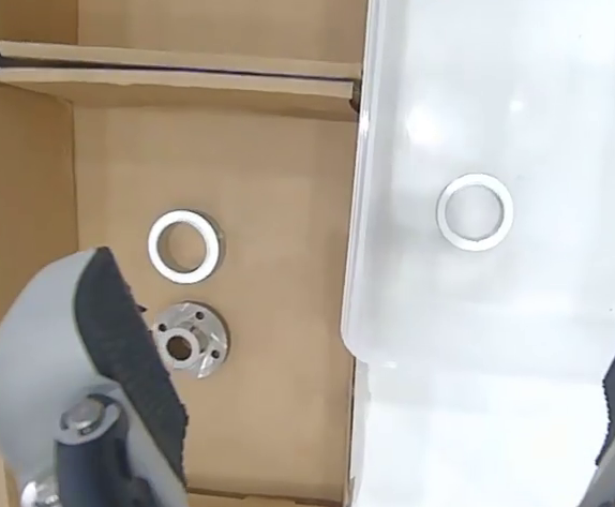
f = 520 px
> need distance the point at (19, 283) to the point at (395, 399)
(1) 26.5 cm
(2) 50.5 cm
1
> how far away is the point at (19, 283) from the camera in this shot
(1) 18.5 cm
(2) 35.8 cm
2
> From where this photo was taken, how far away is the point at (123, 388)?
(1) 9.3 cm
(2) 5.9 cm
1
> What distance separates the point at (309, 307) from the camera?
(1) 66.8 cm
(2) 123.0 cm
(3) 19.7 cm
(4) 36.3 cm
4
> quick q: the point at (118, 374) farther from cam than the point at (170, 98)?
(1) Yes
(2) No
2
